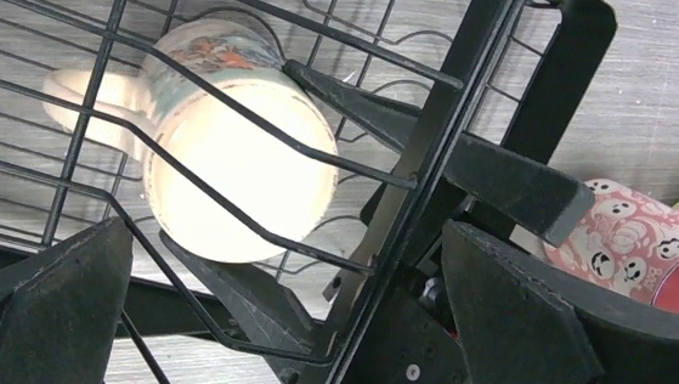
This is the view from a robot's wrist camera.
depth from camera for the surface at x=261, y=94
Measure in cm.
18.6 cm.
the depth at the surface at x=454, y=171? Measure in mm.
196 mm.
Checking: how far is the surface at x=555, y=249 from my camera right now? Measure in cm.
45.0 cm.
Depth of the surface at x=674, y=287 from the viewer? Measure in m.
0.405 m.
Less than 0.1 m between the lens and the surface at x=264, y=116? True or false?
False.
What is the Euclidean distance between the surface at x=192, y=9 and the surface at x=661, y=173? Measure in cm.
42.4 cm.
